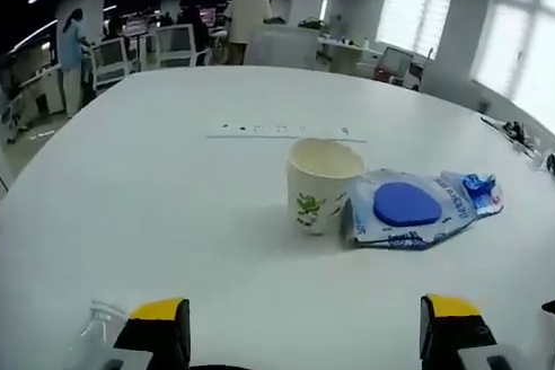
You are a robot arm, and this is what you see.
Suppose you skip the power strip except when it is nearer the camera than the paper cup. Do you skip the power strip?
yes
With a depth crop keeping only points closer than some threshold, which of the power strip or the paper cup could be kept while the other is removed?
the paper cup
